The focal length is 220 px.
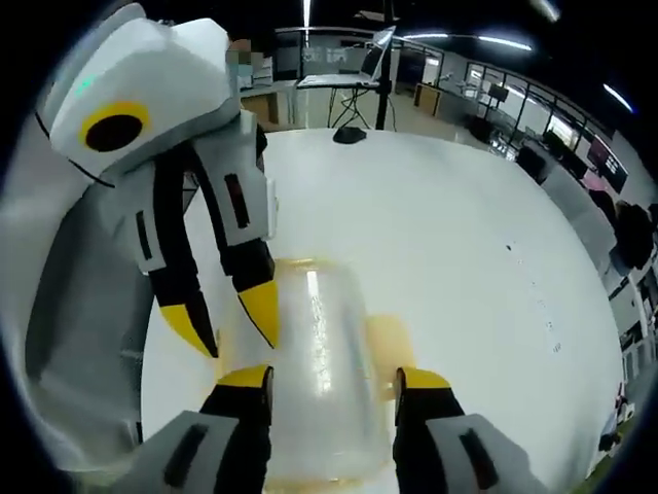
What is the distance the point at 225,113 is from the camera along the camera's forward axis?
69 millimetres

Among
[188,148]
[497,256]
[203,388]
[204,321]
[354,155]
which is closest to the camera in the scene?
[188,148]

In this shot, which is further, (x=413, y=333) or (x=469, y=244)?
(x=469, y=244)

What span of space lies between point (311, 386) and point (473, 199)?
467 mm

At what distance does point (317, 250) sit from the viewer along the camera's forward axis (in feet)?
0.926

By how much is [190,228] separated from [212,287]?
5.22 inches

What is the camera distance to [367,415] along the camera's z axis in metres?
0.168

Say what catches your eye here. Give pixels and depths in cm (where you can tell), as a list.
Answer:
- yellow latch (386, 345): 21.2 cm
- container (319, 329): 22.1 cm
- chair (72, 340)

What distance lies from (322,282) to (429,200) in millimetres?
264

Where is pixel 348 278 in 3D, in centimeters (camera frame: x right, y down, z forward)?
(2.3, 1.9, 25.9)

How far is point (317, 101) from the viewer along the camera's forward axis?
107.84 inches

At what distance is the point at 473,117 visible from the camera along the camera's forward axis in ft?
10.443

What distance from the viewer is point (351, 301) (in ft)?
0.793

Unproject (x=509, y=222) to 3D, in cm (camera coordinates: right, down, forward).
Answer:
(39.9, -8.8, 35.1)

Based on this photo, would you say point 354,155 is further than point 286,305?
Yes

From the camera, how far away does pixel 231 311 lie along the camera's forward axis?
0.228 metres

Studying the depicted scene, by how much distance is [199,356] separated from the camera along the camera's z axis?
0.192 m

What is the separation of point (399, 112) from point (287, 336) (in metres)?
4.434
